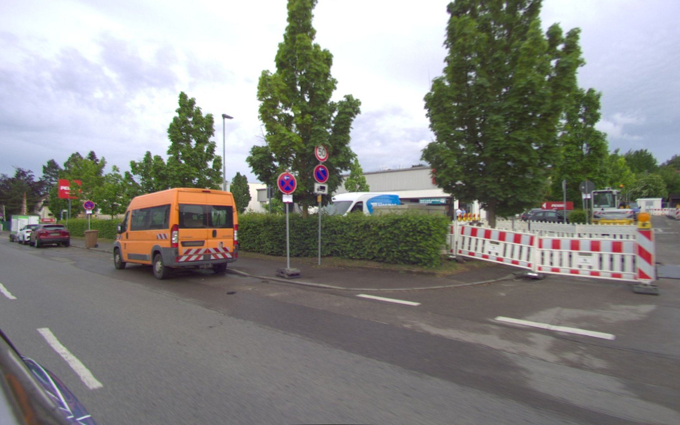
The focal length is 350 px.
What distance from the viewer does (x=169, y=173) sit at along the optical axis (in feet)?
61.3

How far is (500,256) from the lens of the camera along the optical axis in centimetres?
1124

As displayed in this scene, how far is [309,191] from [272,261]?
124 inches

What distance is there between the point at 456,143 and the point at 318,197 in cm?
572

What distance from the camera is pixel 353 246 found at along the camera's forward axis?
11500 mm

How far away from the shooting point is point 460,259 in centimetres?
1043

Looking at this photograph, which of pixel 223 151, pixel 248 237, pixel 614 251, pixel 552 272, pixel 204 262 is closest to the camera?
pixel 614 251

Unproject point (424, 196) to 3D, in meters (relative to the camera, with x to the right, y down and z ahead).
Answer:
(10.74, -1.72, 42.52)

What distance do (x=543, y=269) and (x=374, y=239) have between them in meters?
4.53

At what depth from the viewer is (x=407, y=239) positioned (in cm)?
1013

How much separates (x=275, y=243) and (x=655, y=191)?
257ft

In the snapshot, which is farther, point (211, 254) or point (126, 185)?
point (126, 185)

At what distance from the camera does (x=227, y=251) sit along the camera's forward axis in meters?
10.5

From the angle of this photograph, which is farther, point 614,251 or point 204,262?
point 204,262

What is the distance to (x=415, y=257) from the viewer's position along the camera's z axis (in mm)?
9937

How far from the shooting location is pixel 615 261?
12228 mm

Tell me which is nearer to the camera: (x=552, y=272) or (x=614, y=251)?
(x=614, y=251)

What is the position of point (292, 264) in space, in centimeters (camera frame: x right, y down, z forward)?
(-152, 186, 1267)

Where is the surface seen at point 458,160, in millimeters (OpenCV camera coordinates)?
(3776, -1512, 10756)

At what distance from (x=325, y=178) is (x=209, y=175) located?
12.1 metres

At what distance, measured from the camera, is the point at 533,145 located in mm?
9537

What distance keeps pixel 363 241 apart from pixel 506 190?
4512mm

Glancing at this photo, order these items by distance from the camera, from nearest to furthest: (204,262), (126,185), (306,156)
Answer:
1. (204,262)
2. (306,156)
3. (126,185)
